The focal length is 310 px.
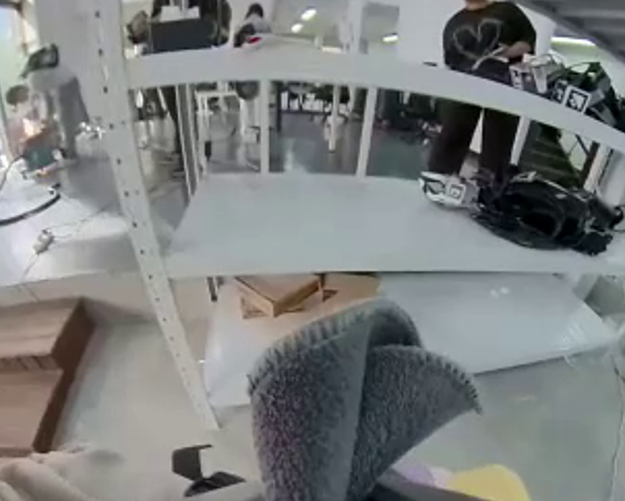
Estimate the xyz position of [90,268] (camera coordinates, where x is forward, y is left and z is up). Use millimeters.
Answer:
(1292, 1020, -40)

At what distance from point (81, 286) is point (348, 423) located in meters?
1.58

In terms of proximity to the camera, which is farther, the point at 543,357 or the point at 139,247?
the point at 543,357

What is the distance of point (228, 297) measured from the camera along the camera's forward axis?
126.7cm

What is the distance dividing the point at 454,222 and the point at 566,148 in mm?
4465

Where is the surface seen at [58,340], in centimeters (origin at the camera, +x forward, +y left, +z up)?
(103.3, 102.3, -30.8)

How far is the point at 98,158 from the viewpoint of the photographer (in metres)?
2.92

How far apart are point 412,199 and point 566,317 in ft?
3.58

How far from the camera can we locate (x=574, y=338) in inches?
45.50

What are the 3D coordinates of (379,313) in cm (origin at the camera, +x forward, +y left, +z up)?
(8.5, -1.9, -1.7)

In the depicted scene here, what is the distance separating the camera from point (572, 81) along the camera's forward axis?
0.68 m

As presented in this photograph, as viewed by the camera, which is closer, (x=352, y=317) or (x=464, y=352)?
(x=352, y=317)

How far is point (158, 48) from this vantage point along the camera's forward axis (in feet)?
1.68

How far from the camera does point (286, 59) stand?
48.5 cm

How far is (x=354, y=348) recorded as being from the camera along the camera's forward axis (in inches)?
2.95

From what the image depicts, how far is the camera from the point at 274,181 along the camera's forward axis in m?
1.06

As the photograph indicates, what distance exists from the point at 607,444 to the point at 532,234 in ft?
3.28

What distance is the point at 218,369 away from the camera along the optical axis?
3.103 feet

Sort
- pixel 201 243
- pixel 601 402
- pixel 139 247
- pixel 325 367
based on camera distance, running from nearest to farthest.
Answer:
pixel 325 367
pixel 139 247
pixel 201 243
pixel 601 402

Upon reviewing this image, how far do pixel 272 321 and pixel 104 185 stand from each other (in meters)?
2.01

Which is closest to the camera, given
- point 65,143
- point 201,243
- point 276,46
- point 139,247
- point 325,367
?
point 325,367

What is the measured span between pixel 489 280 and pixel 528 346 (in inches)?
17.82
